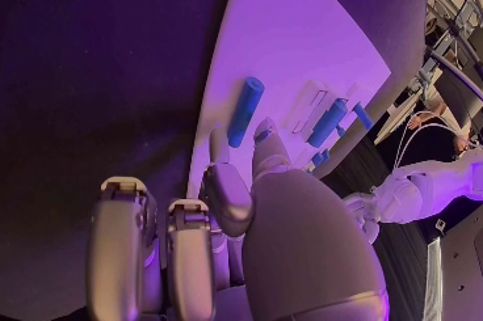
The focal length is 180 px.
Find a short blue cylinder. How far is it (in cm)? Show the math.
Location: (336, 113)
Opposite edges: (311, 143), (344, 101)
Span in the image = √((344 - 311)² + (143 - 101)²) = 53 px
True span ≈ 6.1 cm
Depth = focal length × true span / span in the image = 180 × 6.1 / 53 = 20.7 cm
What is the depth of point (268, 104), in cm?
15.6
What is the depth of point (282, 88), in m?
0.15
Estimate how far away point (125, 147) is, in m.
0.10
